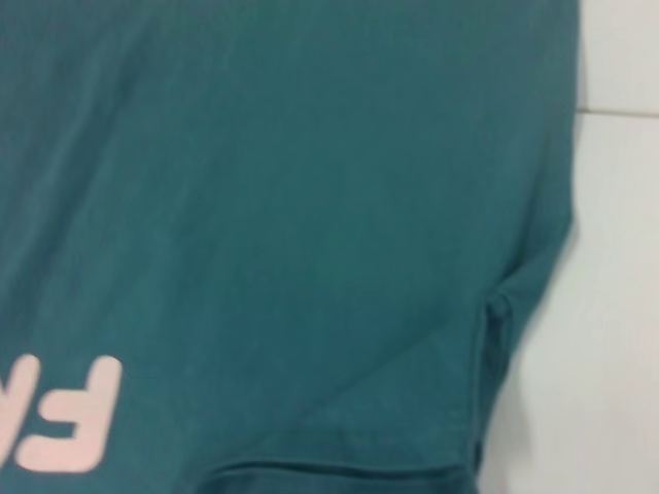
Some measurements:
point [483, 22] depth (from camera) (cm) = 33.5
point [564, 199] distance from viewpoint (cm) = 28.1
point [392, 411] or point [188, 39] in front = point [392, 411]
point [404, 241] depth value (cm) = 27.8
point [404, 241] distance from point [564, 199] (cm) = 7.4
